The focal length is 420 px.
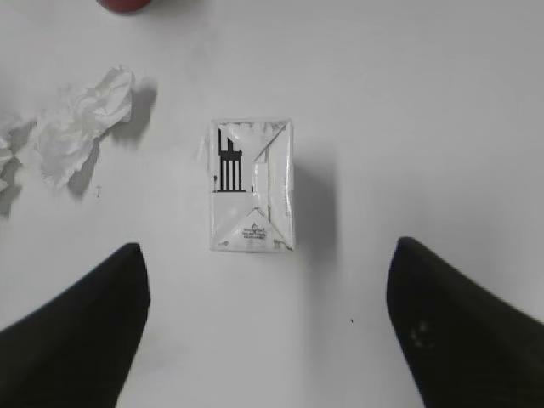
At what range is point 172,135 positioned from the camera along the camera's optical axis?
310 mm

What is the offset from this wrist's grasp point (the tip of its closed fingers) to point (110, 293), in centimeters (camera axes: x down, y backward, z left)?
(-0.1, 2.4, 3.6)

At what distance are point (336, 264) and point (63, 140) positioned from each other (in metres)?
0.210

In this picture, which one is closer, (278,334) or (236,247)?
(236,247)

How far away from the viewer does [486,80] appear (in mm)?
303

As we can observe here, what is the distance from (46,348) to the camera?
72mm

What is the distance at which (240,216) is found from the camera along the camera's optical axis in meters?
0.200

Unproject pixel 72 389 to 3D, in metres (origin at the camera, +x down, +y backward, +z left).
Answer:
(0.038, -0.079, 0.038)

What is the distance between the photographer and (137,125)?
0.312 m

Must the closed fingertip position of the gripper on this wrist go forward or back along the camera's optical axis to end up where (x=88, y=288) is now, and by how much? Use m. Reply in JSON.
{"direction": "back", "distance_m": 0.028}

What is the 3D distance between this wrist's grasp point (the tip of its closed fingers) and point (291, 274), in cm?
18.0

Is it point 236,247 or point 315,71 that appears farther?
point 315,71

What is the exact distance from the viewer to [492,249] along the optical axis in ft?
0.958

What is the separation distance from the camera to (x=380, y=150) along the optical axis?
0.302m

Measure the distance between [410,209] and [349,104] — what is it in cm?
8.7

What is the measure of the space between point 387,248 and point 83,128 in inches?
9.07

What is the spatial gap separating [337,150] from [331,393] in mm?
169

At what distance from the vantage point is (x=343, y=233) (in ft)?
0.977

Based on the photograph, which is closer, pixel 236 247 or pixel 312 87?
pixel 236 247

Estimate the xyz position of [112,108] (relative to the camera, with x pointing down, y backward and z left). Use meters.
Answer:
(-0.055, -0.287, 0.110)

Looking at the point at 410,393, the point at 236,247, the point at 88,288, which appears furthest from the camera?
the point at 410,393

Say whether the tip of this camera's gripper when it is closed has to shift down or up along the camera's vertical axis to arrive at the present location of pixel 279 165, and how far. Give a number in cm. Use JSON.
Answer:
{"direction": "up", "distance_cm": 3.7}

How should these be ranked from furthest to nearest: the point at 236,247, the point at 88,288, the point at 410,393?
the point at 410,393 > the point at 236,247 > the point at 88,288

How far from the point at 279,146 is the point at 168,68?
154mm

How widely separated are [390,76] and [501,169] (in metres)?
0.102

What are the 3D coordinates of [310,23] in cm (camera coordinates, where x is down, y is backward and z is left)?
(-12.4, -31.3, -2.8)

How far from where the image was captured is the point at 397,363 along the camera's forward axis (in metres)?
0.289
